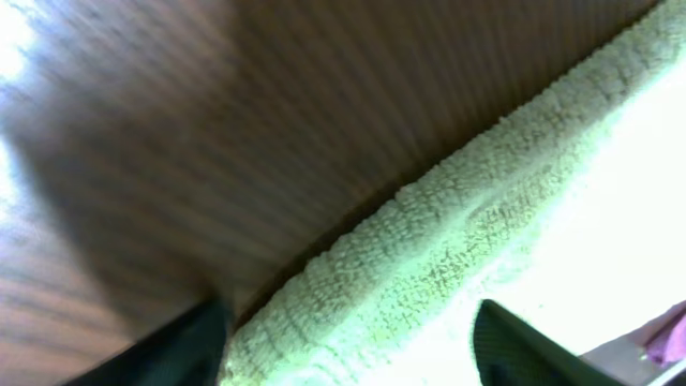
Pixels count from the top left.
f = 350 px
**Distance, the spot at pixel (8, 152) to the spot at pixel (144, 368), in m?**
About 0.043m, straight-line.

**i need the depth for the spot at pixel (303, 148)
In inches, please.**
Estimated at 3.1in.

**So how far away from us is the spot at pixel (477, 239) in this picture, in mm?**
About 109mm from the camera.

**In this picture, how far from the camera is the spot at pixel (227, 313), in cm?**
It's about 10.0cm away.

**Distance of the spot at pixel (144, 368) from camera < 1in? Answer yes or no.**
No

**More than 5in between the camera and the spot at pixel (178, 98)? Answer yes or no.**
No

